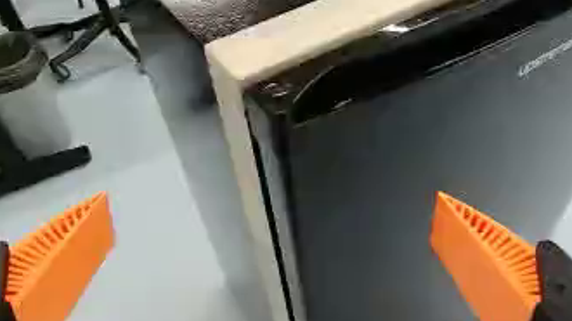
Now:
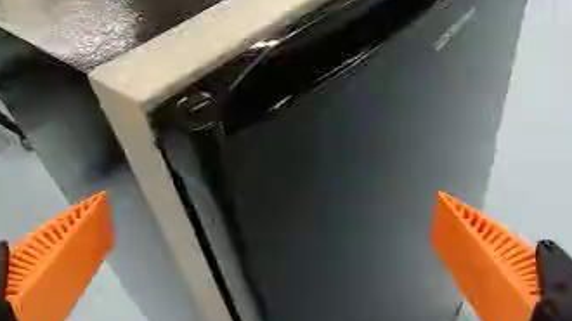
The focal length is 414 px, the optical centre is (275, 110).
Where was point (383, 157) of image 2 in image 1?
[443, 162]
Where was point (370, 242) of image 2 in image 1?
[413, 233]
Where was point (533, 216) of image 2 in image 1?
out of view
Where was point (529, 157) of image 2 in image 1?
out of view
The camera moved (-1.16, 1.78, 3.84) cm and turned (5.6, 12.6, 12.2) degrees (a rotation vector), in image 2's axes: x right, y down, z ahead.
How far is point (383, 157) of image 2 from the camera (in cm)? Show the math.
Same point in image 1: (443, 162)
Lens distortion: small
Corrected for the turn = (443, 162) rotated by (-5.6, -12.6, -12.2) degrees = (357, 173)
Parallax in x = 357 - 383 = -26 px
Pixels from centre = 357 - 275 = 82 px
Depth = (focal length * move right - pixels from centre * move ahead) / parallax = (414 * (-1.16) - 82 * 3.84) / (-26) = (-480.24 - 314.88) / (-26) = -795.12 / (-26) = 30.6 cm
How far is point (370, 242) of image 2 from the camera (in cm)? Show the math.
Same point in image 1: (413, 233)
Lens distortion: small
Corrected for the turn = (413, 233) rotated by (-5.6, -12.6, -12.2) degrees = (347, 248)
Parallax in x = 347 - 370 = -23 px
Pixels from centre = 347 - 275 = 72 px
Depth = (focal length * move right - pixels from centre * move ahead) / parallax = (414 * (-1.16) - 72 * 3.84) / (-23) = (-480.24 - 276.48) / (-23) = -756.72 / (-23) = 32.9 cm
